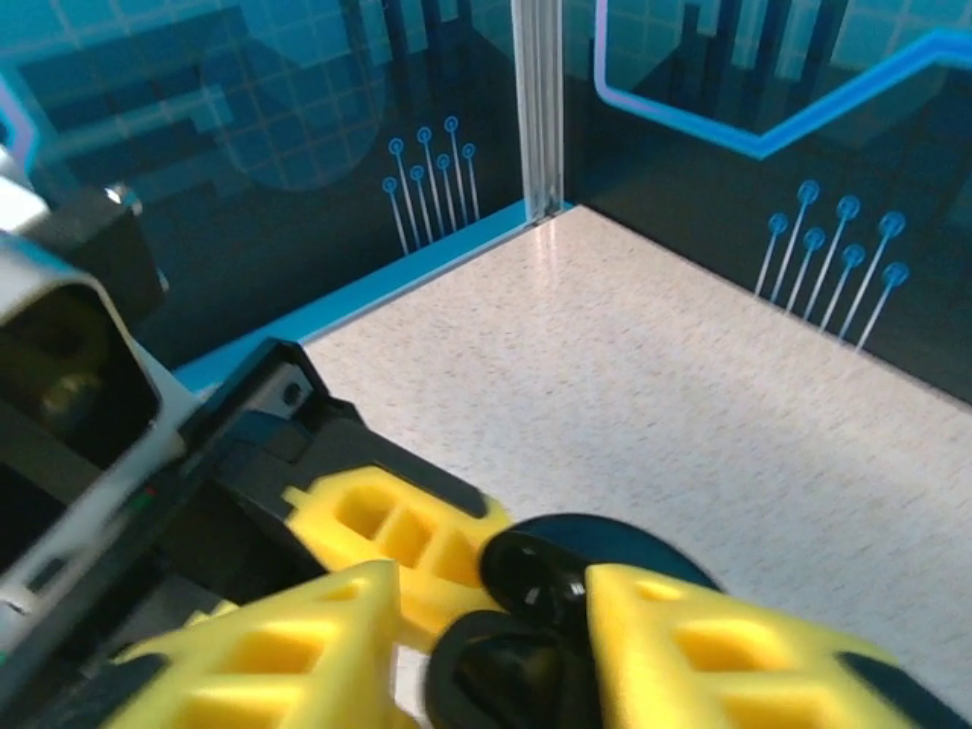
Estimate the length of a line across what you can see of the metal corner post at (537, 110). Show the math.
Physical size ≈ 5.4 cm
Opposite edges: (518, 111), (562, 109)
Size in pixels = √((562 - 518)² + (111 - 109)²) = 44 px
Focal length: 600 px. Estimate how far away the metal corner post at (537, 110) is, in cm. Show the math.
Depth = focal length · physical size / size in pixels = 600 · 5.4 / 44 = 73.6 cm
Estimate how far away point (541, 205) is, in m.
0.81
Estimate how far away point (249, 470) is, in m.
0.12
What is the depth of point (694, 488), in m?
0.47
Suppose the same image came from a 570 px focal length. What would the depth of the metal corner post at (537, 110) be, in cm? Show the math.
Depth = focal length · physical size / size in pixels = 570 · 5.4 / 44 = 70.0 cm
